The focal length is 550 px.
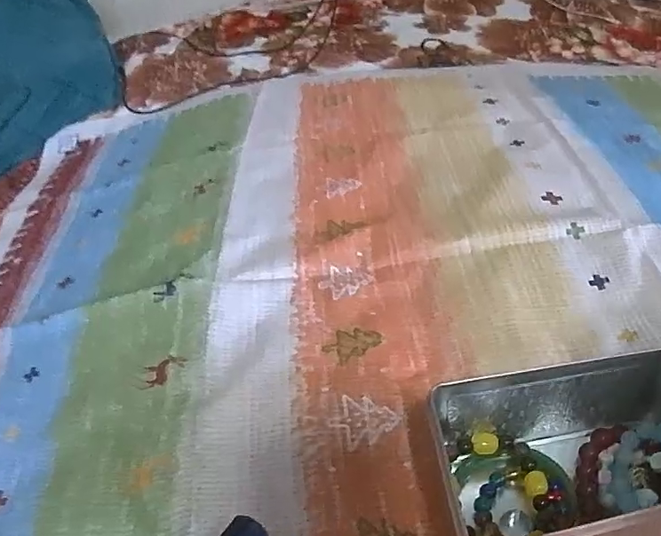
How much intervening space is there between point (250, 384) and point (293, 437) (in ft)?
0.180

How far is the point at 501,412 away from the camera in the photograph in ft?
0.879

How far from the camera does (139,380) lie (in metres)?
0.369

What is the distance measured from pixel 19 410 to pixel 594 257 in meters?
0.469

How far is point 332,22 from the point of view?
0.905 m

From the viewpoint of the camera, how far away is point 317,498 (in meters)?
0.275

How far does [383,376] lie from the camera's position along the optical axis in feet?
1.112

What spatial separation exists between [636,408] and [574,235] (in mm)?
184

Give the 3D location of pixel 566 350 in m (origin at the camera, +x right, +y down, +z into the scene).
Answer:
(0.156, 0.053, 0.336)

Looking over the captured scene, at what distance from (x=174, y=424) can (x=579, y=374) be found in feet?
0.811

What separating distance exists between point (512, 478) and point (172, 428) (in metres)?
0.212

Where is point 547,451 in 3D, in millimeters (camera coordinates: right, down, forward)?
(120, 102, 276)

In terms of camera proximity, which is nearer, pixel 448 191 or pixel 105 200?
pixel 448 191

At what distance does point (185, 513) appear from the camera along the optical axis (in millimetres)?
279

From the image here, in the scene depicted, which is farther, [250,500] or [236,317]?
[236,317]

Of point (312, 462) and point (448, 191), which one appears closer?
point (312, 462)

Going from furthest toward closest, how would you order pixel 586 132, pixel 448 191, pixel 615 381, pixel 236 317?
pixel 586 132 → pixel 448 191 → pixel 236 317 → pixel 615 381

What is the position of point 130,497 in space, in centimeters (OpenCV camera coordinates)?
(-12.8, 12.8, 29.5)

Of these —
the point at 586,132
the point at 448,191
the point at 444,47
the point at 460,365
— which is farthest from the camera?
the point at 444,47

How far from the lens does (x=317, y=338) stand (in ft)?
1.228

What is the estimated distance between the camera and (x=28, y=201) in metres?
0.647

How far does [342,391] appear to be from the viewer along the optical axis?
33.3cm

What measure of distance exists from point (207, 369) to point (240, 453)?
77 mm
